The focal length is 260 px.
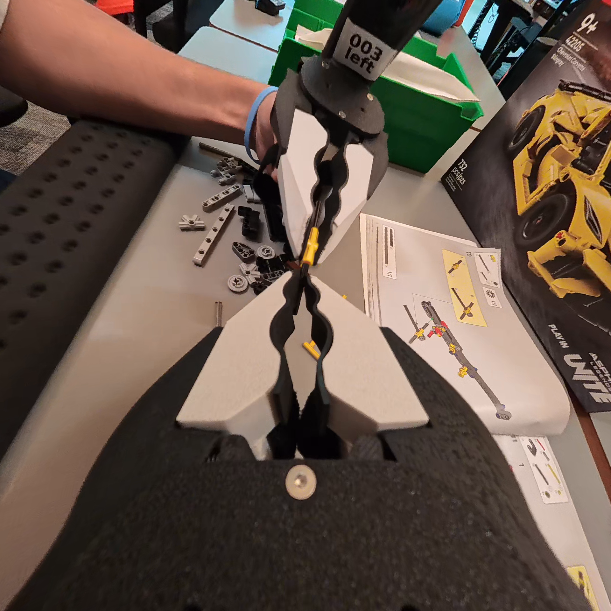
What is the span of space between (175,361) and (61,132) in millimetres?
1604

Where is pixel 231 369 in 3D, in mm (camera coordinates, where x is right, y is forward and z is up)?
(-23, 79, -20)

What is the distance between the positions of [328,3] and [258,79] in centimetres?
15.5

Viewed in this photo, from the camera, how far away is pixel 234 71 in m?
0.431

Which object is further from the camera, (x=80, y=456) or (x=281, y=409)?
(x=80, y=456)

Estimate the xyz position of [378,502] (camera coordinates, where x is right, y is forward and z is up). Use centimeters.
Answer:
(1.3, 4.7, -3.6)

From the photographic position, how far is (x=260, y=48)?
493 millimetres

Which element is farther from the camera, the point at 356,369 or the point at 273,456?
the point at 273,456

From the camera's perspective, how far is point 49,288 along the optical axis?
0.614ft

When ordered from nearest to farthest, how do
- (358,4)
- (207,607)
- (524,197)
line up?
1. (207,607)
2. (358,4)
3. (524,197)

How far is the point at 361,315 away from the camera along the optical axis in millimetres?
102

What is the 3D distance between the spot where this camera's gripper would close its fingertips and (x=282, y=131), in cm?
9.4

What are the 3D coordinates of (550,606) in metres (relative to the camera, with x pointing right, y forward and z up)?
(0.035, 0.037, -0.043)

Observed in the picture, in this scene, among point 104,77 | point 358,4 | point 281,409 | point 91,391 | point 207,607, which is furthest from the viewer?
point 104,77

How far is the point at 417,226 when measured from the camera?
37.0 centimetres

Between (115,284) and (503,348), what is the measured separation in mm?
392

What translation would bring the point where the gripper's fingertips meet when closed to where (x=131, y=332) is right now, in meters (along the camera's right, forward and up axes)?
(-0.140, 0.055, -0.037)

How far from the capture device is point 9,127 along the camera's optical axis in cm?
109.3

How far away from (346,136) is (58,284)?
0.241 meters

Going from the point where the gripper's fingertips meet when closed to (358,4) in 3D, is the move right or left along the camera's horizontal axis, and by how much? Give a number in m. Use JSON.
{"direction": "right", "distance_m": 0.033}

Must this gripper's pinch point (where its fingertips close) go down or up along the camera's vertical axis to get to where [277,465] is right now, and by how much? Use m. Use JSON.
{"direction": "down", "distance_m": 0.048}

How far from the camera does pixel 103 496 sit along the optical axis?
2.00 inches

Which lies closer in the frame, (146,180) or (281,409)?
(281,409)

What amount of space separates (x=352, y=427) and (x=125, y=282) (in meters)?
0.237

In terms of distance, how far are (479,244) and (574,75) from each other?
19.4 centimetres

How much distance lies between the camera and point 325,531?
0.043 metres

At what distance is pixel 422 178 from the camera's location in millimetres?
433
